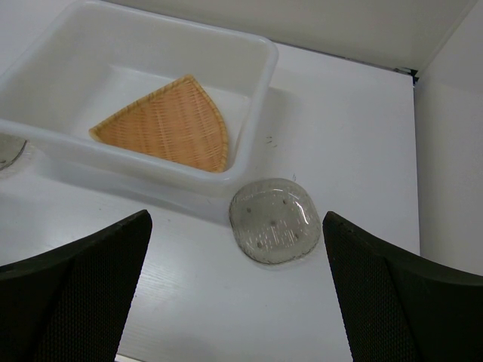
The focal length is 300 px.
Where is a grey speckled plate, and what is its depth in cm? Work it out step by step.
Pixel: (274, 218)
Edge pixels: (234, 233), (315, 207)
Apparent size = sqrt((315 - 234)^2 + (233 - 207)^2) = 85 px
Actual size: about 14.7 cm
Distance = focal length * actual size / apparent size = 300 * 14.7 / 85 = 51.9 cm
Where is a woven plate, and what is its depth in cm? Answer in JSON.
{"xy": [175, 124], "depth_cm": 55.7}
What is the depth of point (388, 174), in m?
0.56
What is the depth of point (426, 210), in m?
0.54
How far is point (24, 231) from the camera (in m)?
0.46
